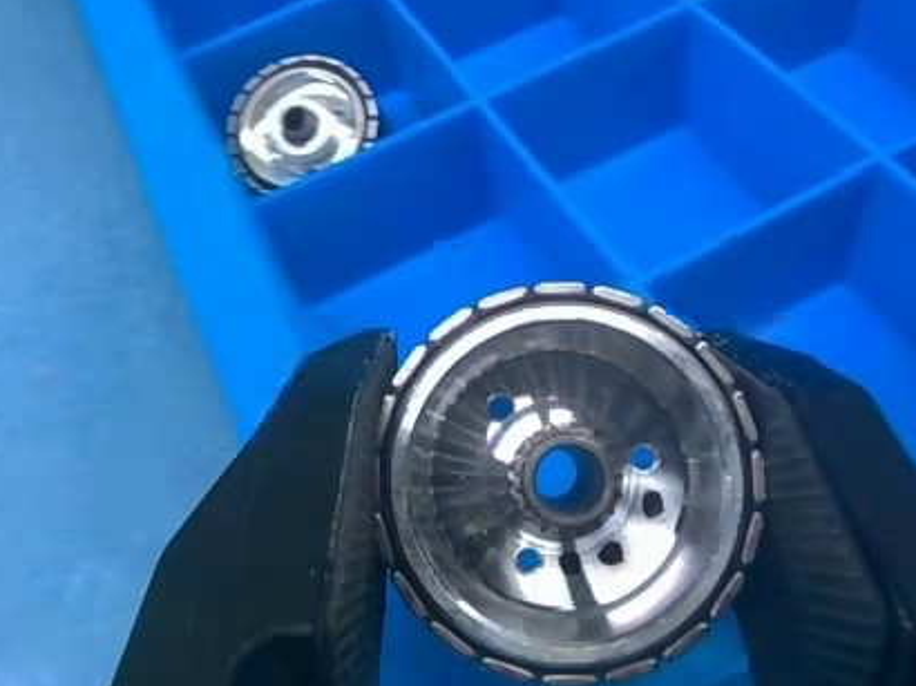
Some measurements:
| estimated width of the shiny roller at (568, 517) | 34 mm |
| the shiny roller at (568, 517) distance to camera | 83 mm |
